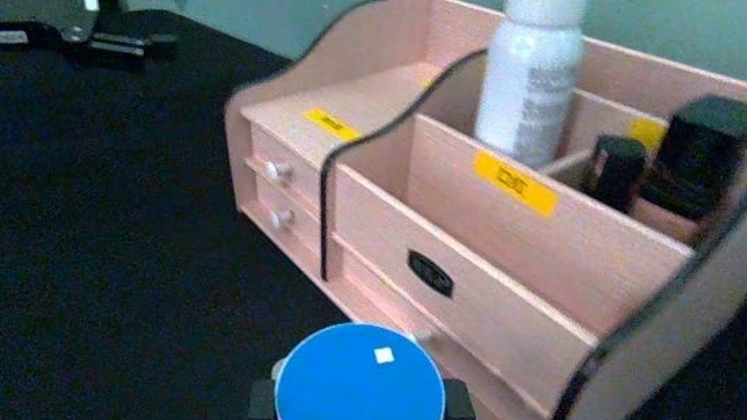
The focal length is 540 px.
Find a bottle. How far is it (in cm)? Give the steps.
Position in the image: (534, 52)
Edge pixels: (491, 43), (578, 66)
Apparent size = sqrt((578 - 491)^2 + (66 - 43)^2) = 90 px
Real size ≈ 4.2 cm
Distance from the camera = focal length * real size / apparent size = 540 * 4.2 / 90 = 25.2 cm
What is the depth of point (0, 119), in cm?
53.9
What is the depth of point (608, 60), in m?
0.315
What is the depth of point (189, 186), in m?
0.443
